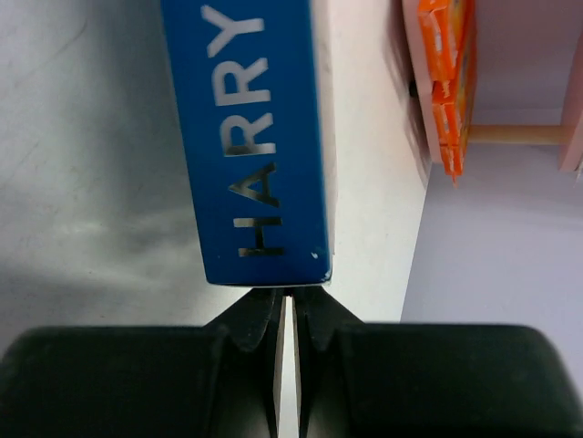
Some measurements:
distance camera to the blue-edged box near (x=255, y=137)	3.4 in
point (x=566, y=55) distance from viewpoint	20.7 in
further back: point (x=540, y=63) or point (x=104, y=67)	point (x=540, y=63)
point (x=547, y=46) camera range	20.6 in
point (x=251, y=48) depth value	3.2 in
